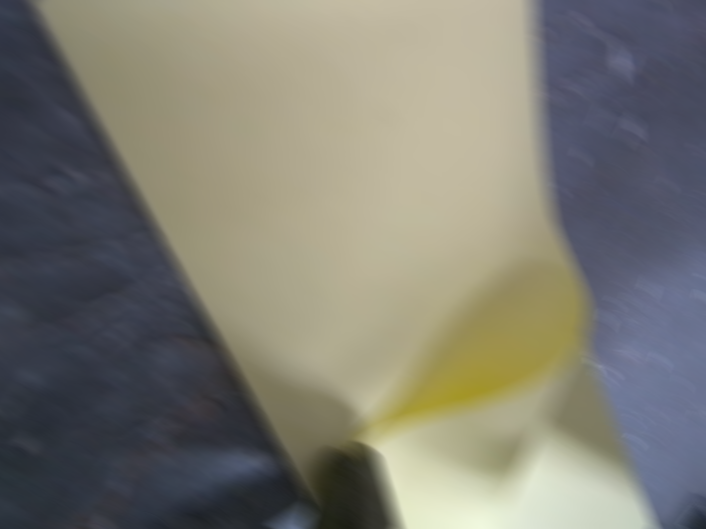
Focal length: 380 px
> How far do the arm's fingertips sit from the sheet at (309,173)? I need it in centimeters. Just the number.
7.0
